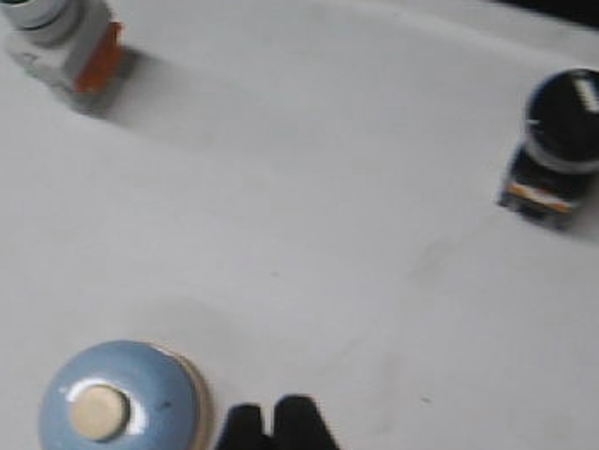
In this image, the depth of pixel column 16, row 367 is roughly 34.4 centimeters.
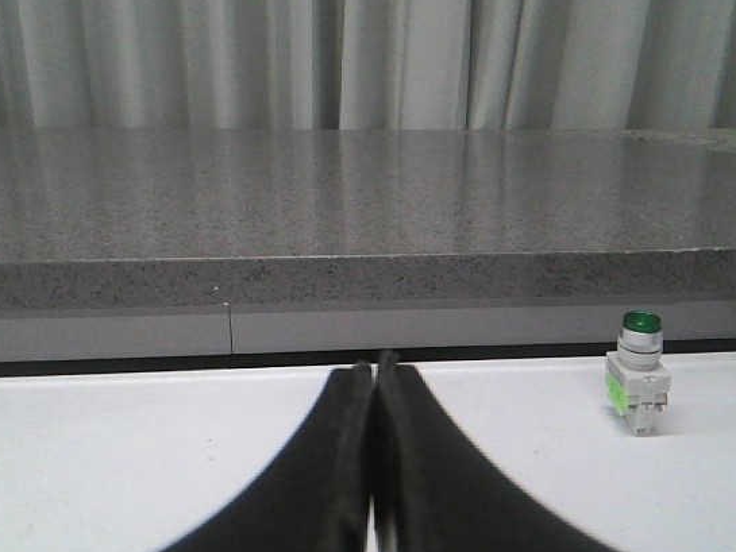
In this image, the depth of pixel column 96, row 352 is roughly 53.2 centimeters.
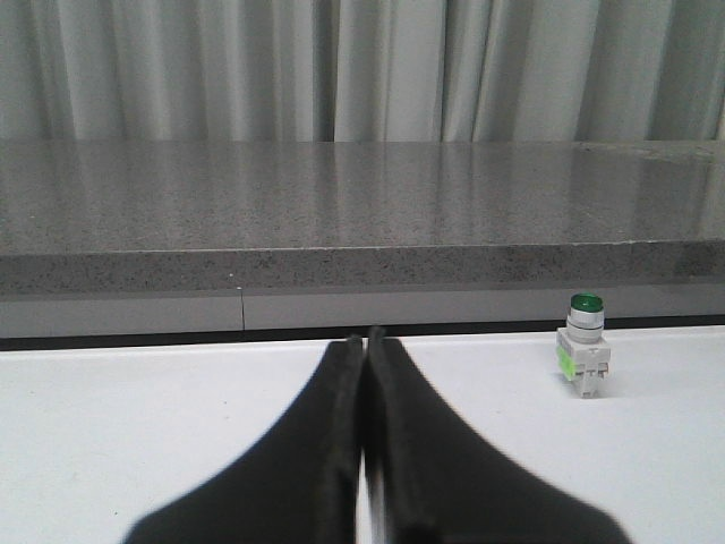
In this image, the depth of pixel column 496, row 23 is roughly 107.5 centimeters.
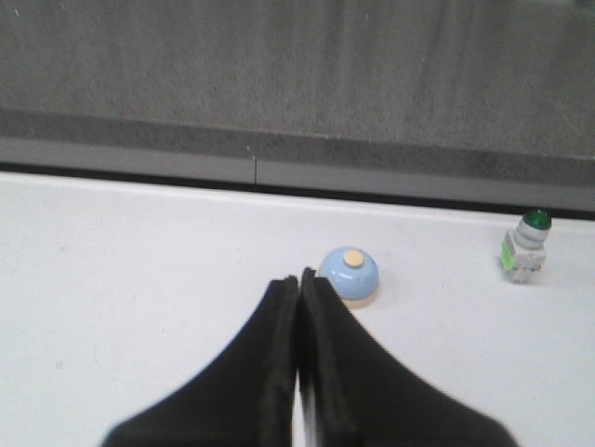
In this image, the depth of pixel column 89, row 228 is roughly 50.1 centimeters.
